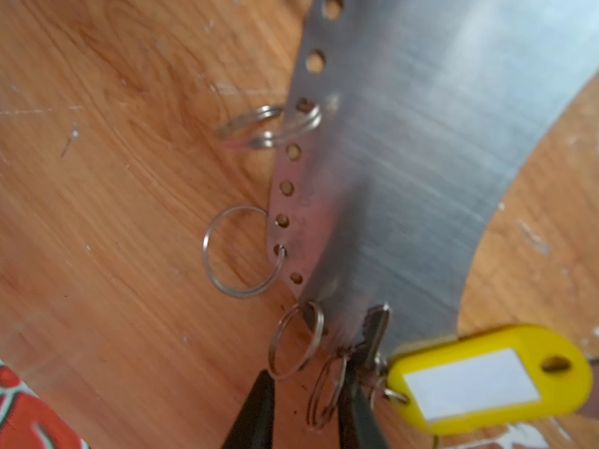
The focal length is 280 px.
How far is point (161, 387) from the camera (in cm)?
16.3
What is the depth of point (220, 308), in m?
0.11
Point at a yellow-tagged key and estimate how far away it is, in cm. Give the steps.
Pixel: (483, 381)
Opposite edges: (479, 331), (497, 425)
Span in the image = sqrt((497 - 479)^2 + (425 - 331)^2) = 96 px
True span: about 2.8 cm
Distance from the camera = focal length * true span / span in the image = 280 * 2.8 / 96 = 8.2 cm
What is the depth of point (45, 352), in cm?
21.0
